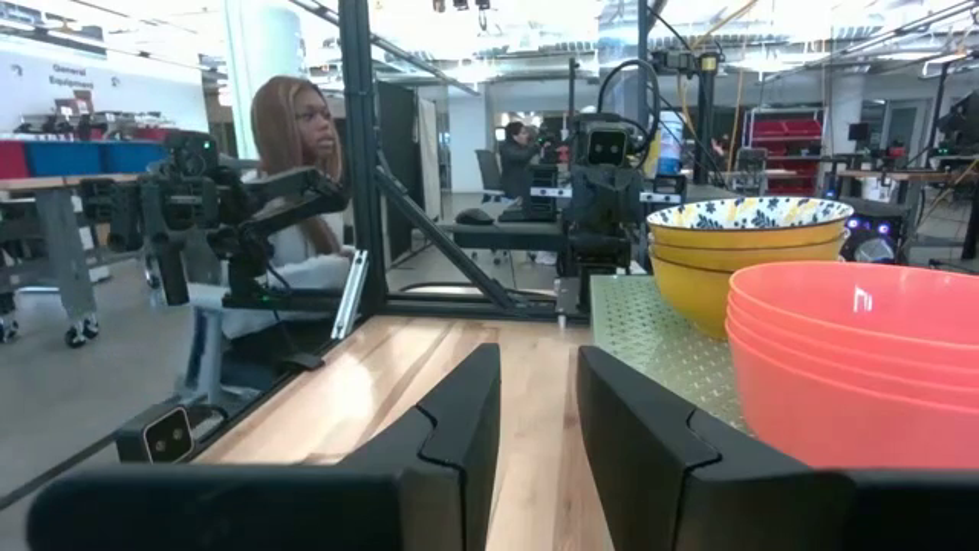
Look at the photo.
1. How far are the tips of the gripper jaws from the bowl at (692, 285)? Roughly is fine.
9 in
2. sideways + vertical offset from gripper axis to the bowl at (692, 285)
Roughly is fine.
4 in right, 2 in down
